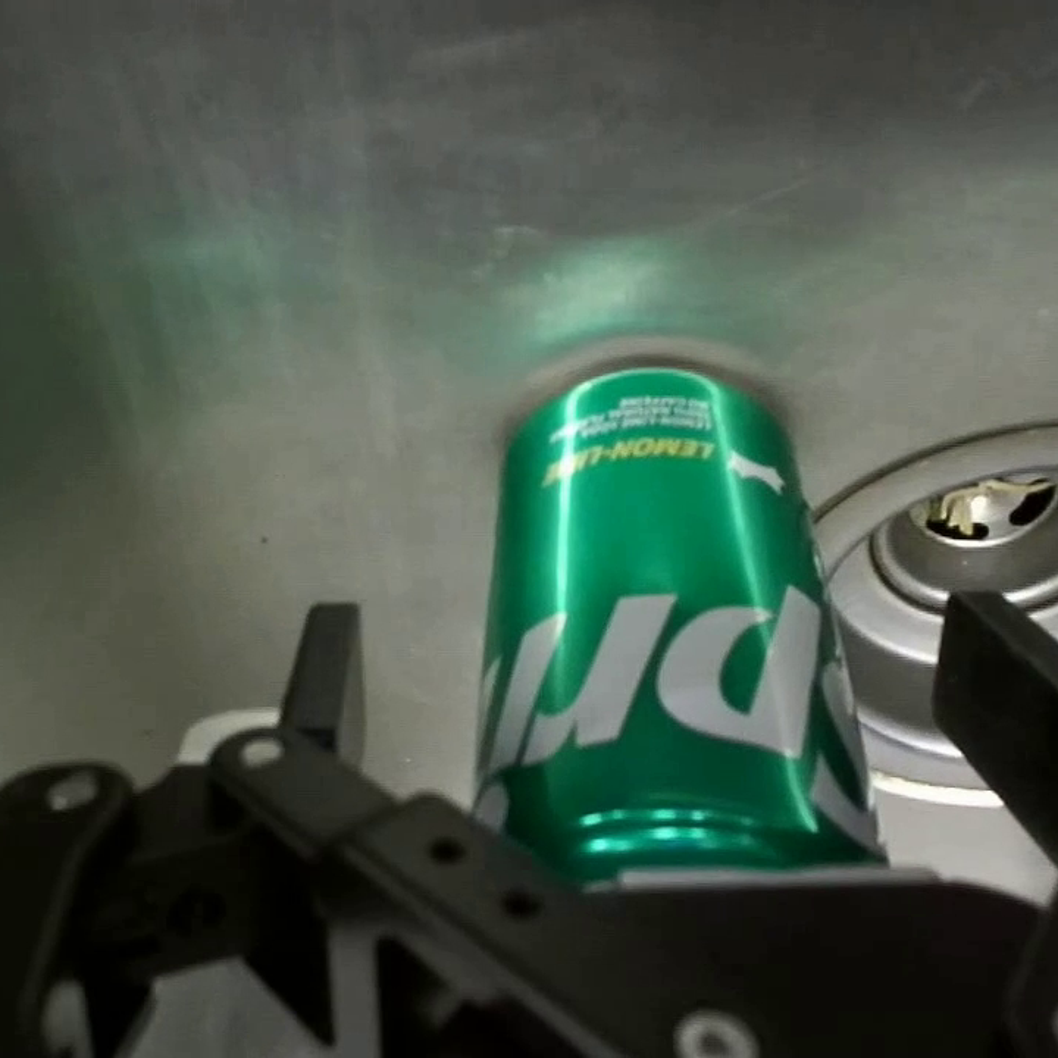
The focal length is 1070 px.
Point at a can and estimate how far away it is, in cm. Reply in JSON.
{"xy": [637, 538], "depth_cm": 16.2}
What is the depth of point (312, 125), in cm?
17.0
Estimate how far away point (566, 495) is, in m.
0.177
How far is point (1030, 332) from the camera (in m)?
0.184
